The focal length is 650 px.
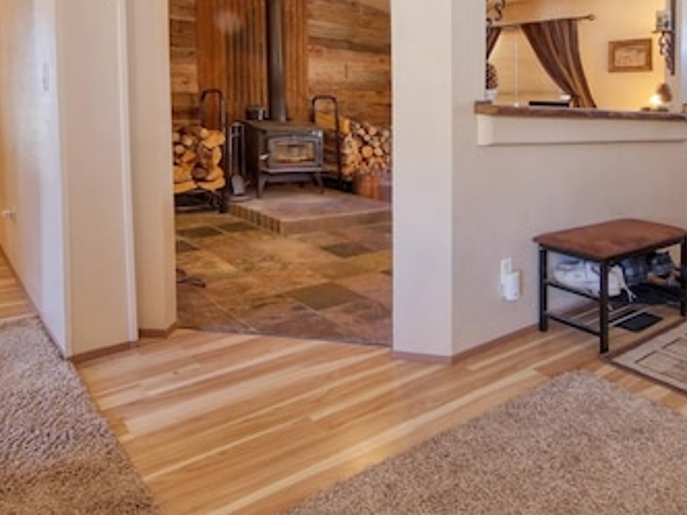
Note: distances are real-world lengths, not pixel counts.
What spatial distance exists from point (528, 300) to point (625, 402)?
0.77 m

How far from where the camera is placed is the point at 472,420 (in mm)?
2102

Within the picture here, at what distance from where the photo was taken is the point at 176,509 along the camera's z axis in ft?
5.40

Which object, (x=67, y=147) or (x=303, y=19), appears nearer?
(x=67, y=147)

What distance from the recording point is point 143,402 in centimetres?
224

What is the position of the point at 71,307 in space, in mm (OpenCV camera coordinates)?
(-1045, 187, 2528)

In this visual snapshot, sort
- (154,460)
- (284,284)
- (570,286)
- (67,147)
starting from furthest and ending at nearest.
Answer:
(284,284)
(570,286)
(67,147)
(154,460)

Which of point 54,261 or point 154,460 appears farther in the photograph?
point 54,261

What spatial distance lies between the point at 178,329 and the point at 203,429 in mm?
951

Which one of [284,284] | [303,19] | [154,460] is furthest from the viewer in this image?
[303,19]

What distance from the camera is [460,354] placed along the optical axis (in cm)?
261

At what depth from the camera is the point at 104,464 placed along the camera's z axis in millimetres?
1827

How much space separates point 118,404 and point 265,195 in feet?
13.8

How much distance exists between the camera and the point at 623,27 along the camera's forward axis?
5379 mm

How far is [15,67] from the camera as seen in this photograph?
10.6 feet

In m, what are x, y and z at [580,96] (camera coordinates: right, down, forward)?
(2.10, -1.44, 5.71)

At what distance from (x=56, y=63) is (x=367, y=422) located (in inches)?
67.4

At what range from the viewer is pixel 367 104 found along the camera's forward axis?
293 inches

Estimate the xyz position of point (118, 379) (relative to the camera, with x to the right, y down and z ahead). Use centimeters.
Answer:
(-82, 44, 242)

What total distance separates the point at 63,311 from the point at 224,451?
102 centimetres

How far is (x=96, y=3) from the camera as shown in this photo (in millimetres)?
2460

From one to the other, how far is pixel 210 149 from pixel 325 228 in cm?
146
